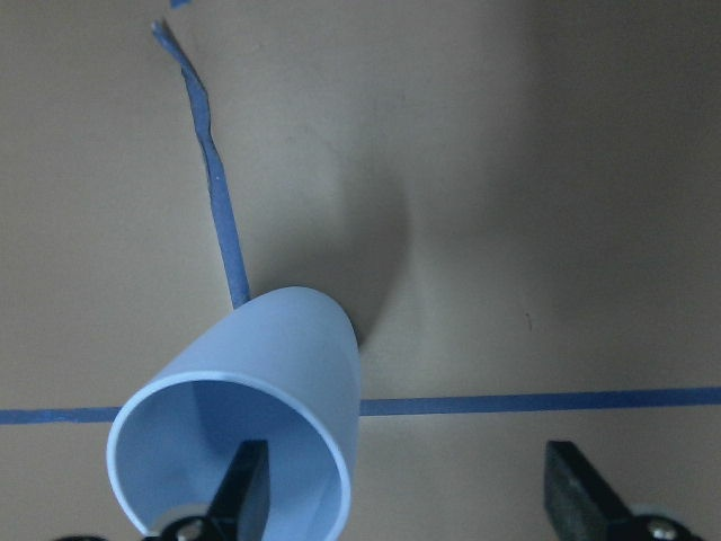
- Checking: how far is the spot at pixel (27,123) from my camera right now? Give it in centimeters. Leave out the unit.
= 24.0
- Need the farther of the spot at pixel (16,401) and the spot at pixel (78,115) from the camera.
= spot at pixel (16,401)
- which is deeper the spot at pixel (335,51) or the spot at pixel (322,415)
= spot at pixel (335,51)
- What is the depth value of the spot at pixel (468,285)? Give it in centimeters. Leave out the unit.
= 24.3
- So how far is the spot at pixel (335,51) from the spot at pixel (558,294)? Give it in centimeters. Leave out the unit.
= 14.6
